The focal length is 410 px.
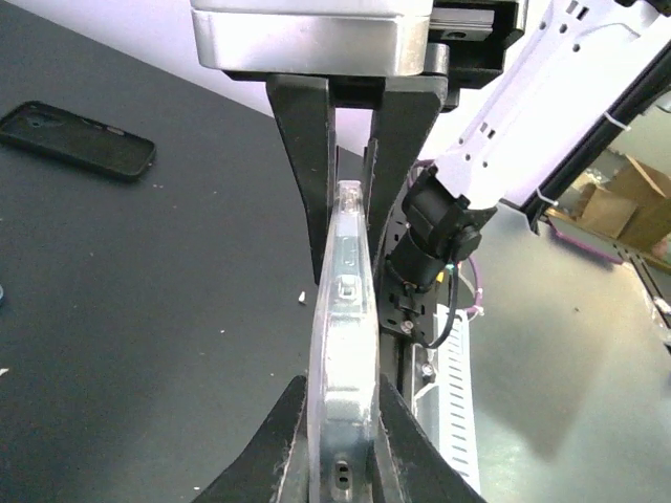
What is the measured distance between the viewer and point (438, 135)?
2.357 feet

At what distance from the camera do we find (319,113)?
0.129 m

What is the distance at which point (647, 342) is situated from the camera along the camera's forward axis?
0.642 metres

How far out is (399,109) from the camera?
12.8 centimetres

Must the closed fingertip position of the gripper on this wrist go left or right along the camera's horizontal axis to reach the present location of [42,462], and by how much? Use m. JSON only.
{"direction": "left", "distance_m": 0.192}

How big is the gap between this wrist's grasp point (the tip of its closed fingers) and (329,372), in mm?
28

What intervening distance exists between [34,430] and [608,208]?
3.097 metres

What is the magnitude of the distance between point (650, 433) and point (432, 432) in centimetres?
32.1

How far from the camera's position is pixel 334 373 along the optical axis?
2.79 inches

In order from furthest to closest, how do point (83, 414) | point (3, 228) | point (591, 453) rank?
point (591, 453), point (3, 228), point (83, 414)

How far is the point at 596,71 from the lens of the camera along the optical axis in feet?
1.020

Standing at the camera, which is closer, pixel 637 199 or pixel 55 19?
pixel 55 19

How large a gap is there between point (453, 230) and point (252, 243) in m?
0.219

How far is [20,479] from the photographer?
25.6 cm

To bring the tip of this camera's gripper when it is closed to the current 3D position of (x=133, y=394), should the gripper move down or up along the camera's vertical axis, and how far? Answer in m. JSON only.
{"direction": "down", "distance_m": 0.075}

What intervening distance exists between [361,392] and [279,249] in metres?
0.413

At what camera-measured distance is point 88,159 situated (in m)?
0.444

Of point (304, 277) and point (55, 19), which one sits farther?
point (55, 19)

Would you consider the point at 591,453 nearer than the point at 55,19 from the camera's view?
Yes

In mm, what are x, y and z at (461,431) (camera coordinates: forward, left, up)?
(404, -123, -175)

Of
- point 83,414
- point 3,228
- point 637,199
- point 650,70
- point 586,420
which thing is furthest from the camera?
point 637,199

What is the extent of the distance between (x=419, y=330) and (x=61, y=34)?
663 millimetres

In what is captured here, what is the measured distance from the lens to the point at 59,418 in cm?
28.5

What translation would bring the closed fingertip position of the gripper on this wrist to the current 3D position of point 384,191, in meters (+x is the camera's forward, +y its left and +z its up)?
(0.047, -0.016, 0.055)

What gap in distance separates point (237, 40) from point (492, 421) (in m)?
0.431

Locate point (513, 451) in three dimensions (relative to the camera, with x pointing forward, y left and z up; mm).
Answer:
(411, -178, -198)

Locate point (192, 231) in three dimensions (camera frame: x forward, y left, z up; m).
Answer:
(0.446, 0.157, 0.025)
